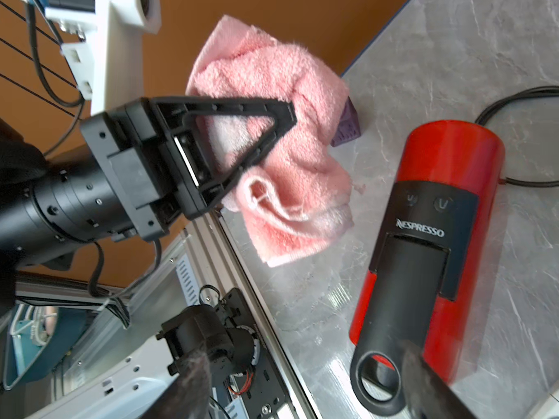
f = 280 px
depth of point 302,358: 16.3 inches
point 555,161 to point 99,186 depth separation: 5.4 inches
camera depth of point 96,45: 6.4 inches
distance from camera to point 97,121: 5.7 inches
nearer to lens (point 139,9 / point 79,370): point 139,9
